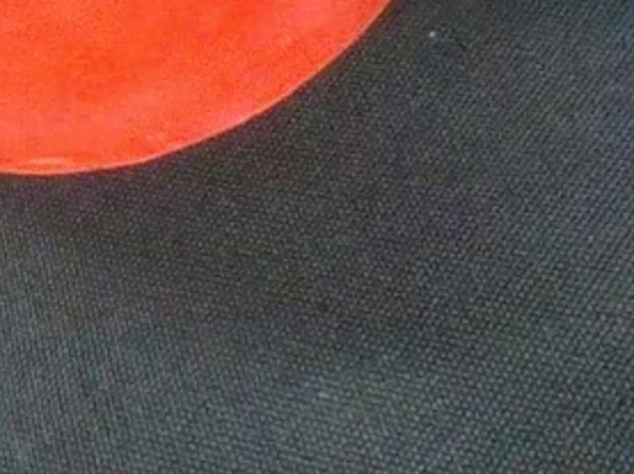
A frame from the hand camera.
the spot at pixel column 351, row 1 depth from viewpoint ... 0.16 m.
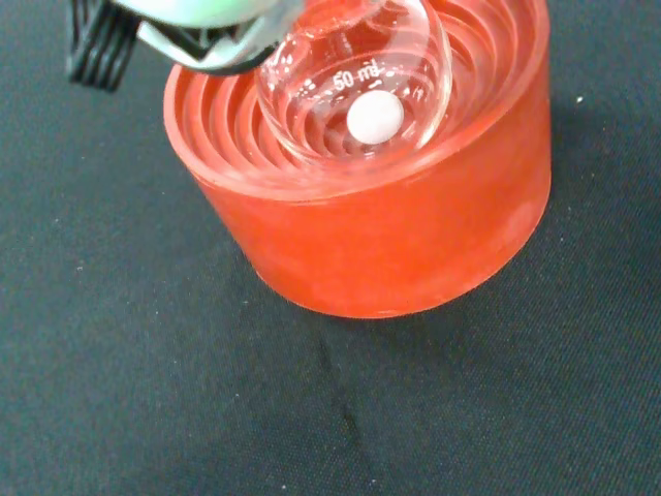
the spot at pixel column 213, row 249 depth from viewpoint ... 0.19 m.
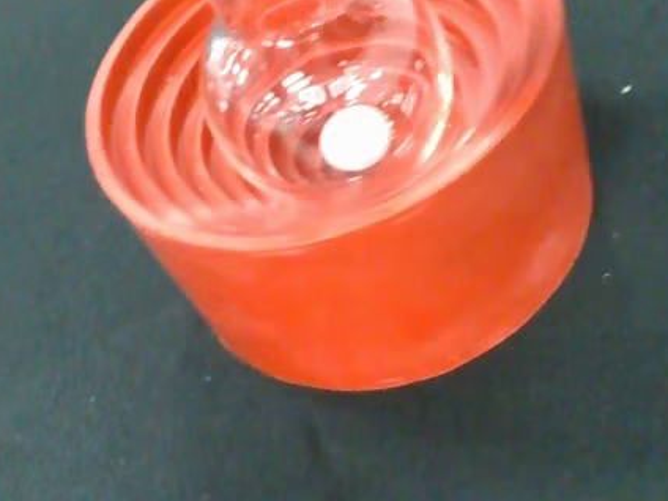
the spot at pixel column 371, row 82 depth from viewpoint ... 0.17 m.
